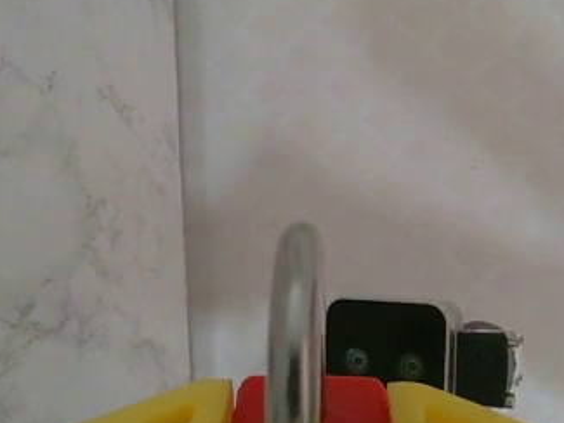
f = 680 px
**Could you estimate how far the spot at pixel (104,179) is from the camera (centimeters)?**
The spot at pixel (104,179) sits about 43.1cm away.

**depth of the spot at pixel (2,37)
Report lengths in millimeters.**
The depth is 308mm.

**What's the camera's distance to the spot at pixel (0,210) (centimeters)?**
I'd say 29.8cm.

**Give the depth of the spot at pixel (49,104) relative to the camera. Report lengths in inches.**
13.9in, roughly.

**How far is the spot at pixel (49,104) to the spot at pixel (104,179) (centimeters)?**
Around 8.5cm, point to point.

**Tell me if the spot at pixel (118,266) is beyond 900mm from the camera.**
no

